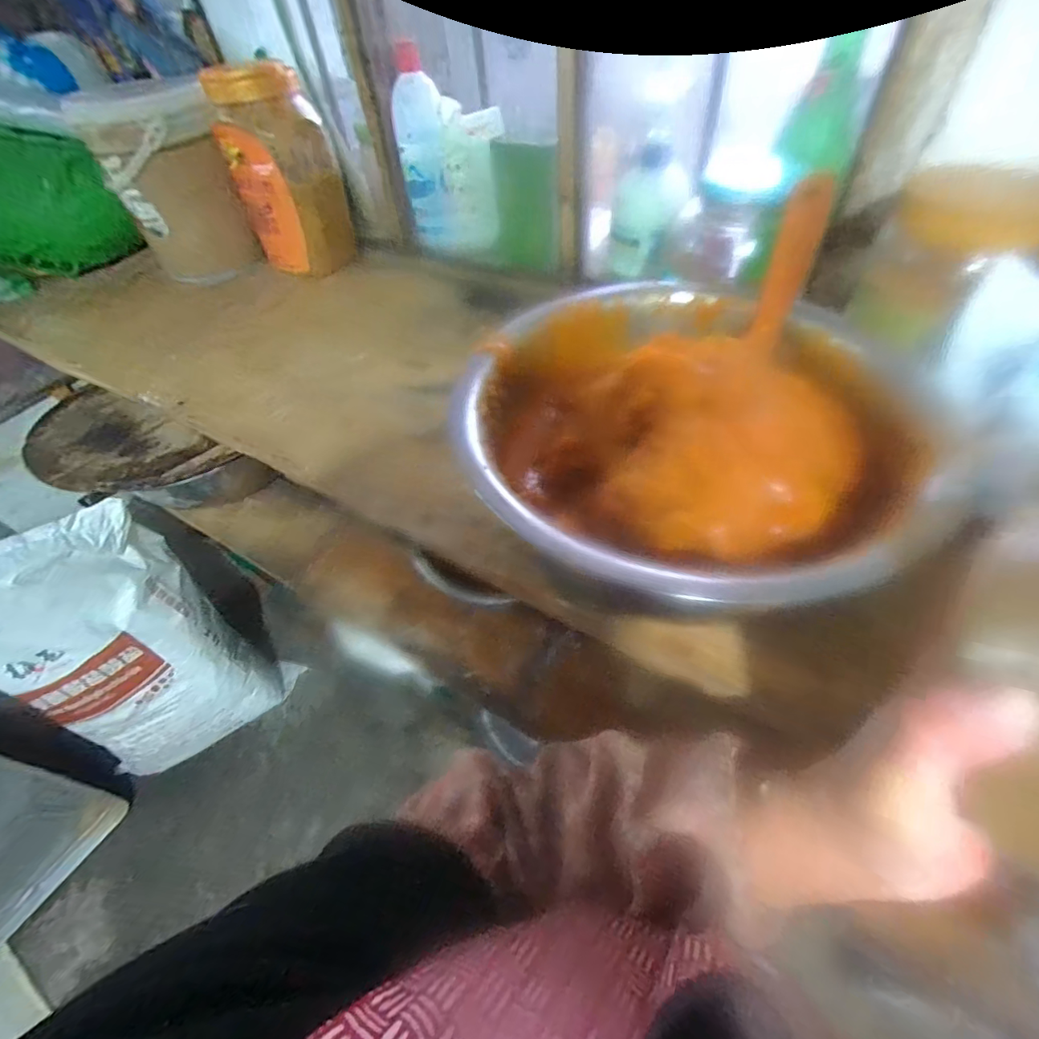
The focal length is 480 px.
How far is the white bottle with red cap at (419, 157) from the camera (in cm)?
61.1
